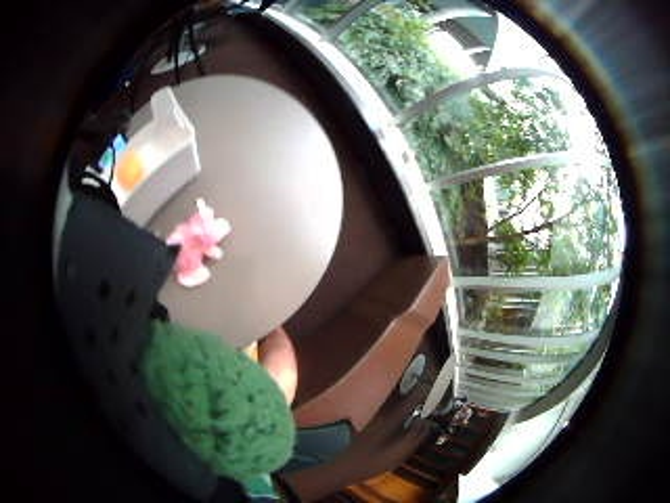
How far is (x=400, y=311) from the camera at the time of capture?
0.76 meters

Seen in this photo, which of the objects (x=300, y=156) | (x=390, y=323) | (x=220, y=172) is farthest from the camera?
(x=390, y=323)

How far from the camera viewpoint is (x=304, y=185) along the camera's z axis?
1.549 ft

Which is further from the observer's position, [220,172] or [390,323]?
[390,323]

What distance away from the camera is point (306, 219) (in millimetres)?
467

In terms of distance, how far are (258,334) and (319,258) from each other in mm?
279

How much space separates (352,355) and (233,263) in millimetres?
629

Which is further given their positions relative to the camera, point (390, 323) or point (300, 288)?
point (390, 323)

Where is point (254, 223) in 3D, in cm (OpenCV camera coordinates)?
(-22.4, -5.0, 38.1)

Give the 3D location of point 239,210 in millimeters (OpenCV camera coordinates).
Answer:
(-258, -82, 360)

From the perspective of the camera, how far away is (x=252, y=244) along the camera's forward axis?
0.37 meters

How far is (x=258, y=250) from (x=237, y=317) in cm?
18.4

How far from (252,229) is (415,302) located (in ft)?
2.71

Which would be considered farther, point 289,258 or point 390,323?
point 390,323

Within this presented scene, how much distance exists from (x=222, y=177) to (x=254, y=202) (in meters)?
0.11

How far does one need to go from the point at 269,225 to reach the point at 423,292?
2.816 ft

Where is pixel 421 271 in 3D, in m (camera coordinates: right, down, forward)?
(0.558, 0.199, 0.996)

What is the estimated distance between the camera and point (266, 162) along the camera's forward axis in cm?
40.8

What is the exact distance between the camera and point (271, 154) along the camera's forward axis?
0.42 meters

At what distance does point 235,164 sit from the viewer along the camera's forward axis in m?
0.35

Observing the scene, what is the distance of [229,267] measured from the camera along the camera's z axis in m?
0.34

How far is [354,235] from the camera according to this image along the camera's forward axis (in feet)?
3.77

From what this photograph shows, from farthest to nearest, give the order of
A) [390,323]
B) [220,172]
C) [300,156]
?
[390,323] > [300,156] > [220,172]
